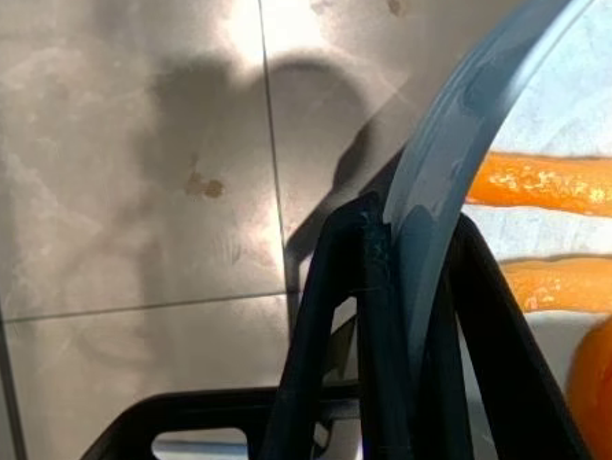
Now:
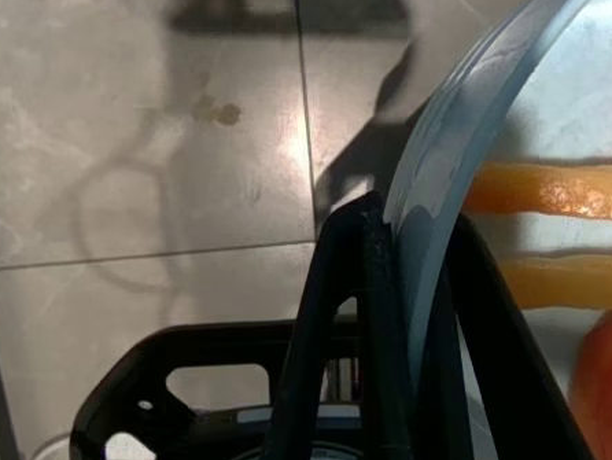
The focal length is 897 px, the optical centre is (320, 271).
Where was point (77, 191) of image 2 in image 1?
[87, 253]
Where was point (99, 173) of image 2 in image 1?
[106, 238]
